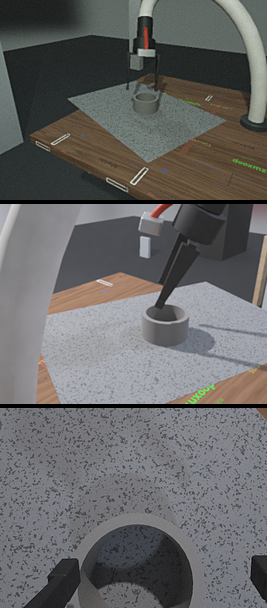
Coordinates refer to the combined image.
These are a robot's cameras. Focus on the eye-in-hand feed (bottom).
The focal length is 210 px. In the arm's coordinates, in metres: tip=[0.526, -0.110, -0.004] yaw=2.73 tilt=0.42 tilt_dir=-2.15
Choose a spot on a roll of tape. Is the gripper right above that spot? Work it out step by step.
Roll of tape: at (91, 550)
Going straight down, the gripper lands at: (157, 554)
Gap right in the image ≈ -0.049 m
Gap up in the image ≈ 0.007 m
Image right, in the arm's axes = (cos(yaw), sin(yaw)) = (cos(2.73), sin(2.73)) = (-0.916, 0.400)
Image up, in the arm's axes = (-sin(yaw), cos(yaw)) = (-0.400, -0.916)
Move = gap right × image right + gap up × image up = -0.049 × (-0.916, 0.400) + 0.007 × (-0.400, -0.916) = (0.042, -0.026) m
New position = tip + move = (0.526, -0.110) + (0.042, -0.026) = (0.568, -0.136) m
Distance to move = √(0.042² + (-0.026)²) = 0.049 m
Lined up (within 0.02 m)? 0.049 ≥ 0.02, so no
